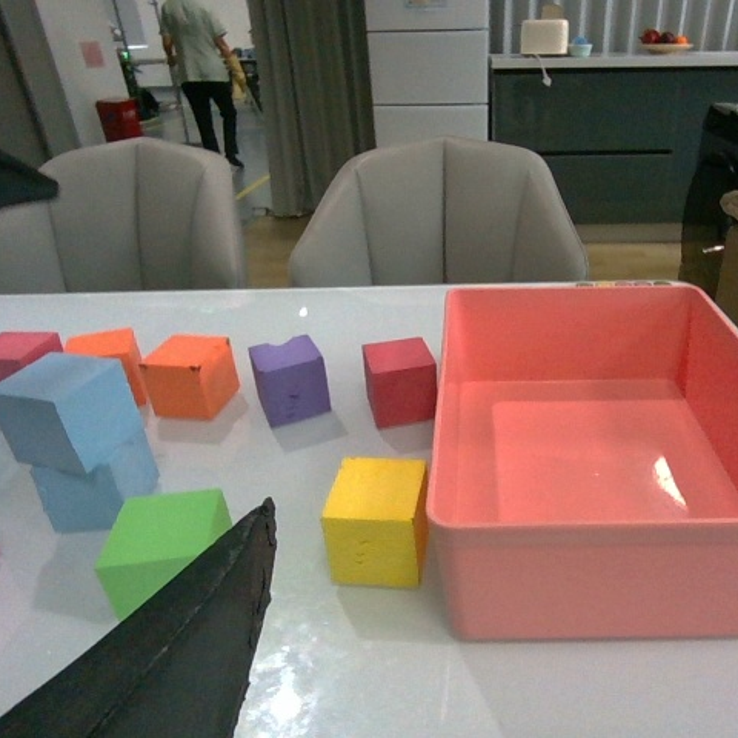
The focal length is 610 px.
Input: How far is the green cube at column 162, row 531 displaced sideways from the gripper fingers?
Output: left: 18.9 cm
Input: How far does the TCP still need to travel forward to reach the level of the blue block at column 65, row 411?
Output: 25.3 cm
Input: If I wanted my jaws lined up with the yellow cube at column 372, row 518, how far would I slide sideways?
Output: left: 5.9 cm
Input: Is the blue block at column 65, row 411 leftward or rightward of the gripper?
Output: left
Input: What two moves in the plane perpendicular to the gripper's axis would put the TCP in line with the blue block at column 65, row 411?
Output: left: 26.1 cm, down: 14.7 cm
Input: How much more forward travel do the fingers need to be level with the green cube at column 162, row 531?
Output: 20.2 cm
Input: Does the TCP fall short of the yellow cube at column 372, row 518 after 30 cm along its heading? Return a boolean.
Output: false
